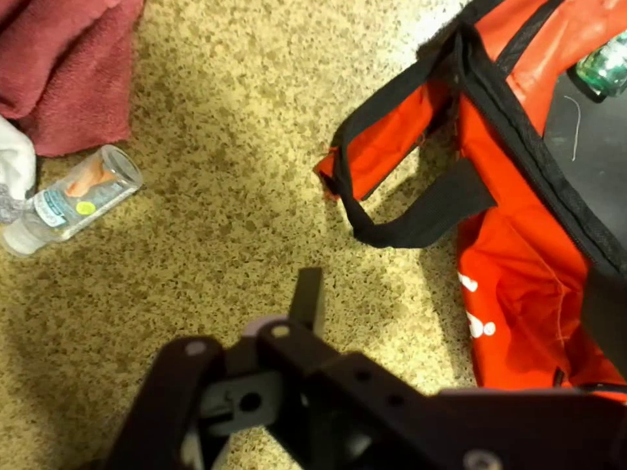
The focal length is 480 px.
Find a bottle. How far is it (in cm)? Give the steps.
Position in the image: (103, 180)
Endpoints: (5, 249), (130, 160)
Apparent size = √((130 − 5)² + (249 − 160)²) = 153 px
Real size ≈ 10.0 cm
Depth = focal length × real size ÷ apparent size = 480 × 10.0 ÷ 153 = 31.4 cm
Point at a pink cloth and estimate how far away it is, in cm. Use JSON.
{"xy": [42, 53], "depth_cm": 28.8}
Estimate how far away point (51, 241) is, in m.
0.329
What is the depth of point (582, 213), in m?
0.274
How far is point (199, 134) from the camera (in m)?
0.343
